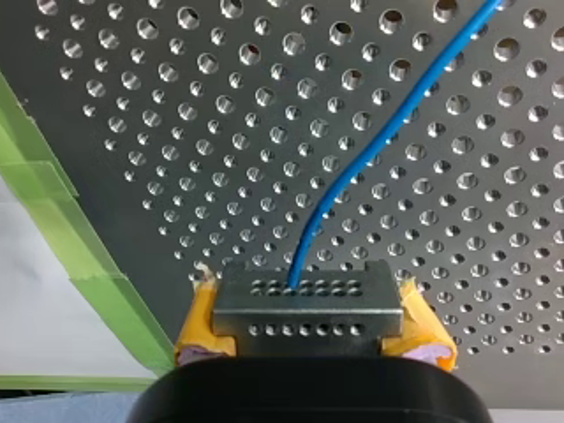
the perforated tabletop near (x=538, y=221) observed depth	255 mm
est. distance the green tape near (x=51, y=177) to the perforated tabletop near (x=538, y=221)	259 mm
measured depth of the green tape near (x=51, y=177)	304 mm
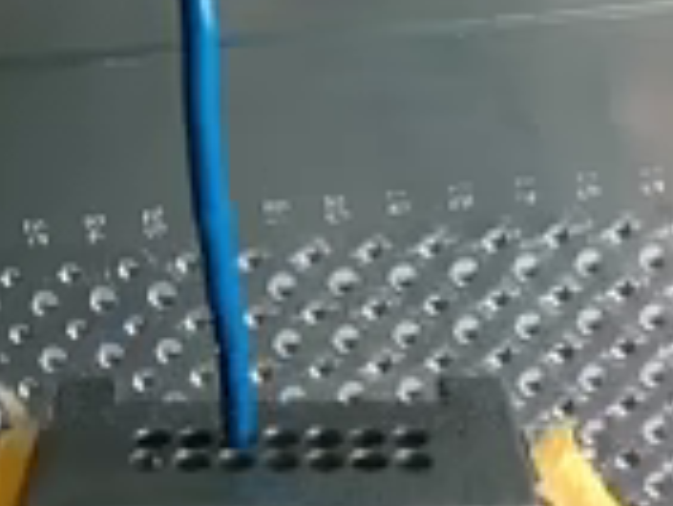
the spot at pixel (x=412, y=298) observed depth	473 mm
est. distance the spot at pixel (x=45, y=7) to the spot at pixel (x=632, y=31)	182 mm
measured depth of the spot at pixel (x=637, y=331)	476 mm
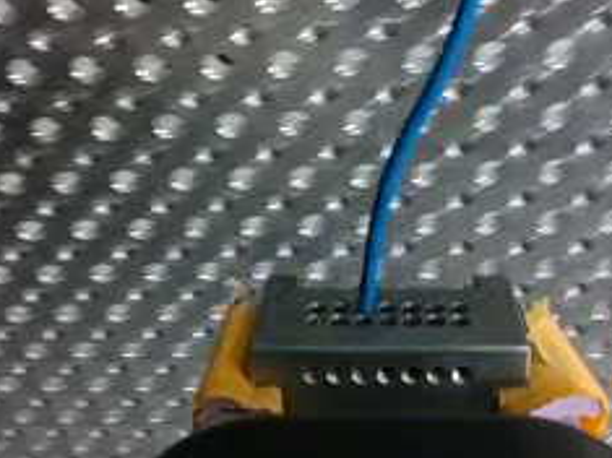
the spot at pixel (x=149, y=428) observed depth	348 mm
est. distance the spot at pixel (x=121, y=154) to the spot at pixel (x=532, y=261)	141 mm
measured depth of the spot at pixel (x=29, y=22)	236 mm
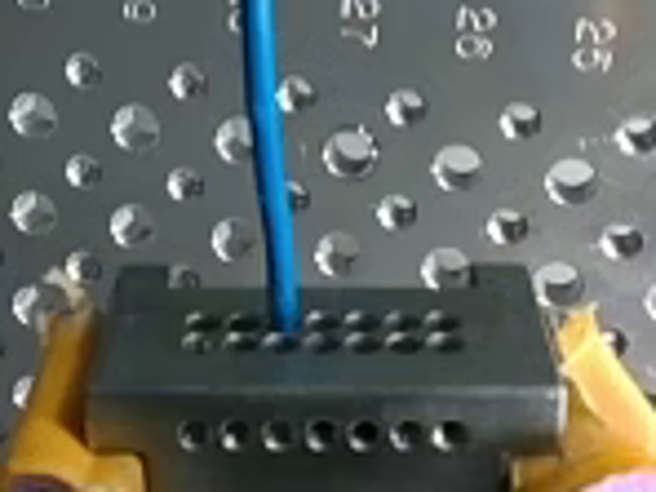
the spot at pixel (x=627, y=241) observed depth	239 mm
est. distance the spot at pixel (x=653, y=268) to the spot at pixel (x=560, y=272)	16 mm
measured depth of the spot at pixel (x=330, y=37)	232 mm
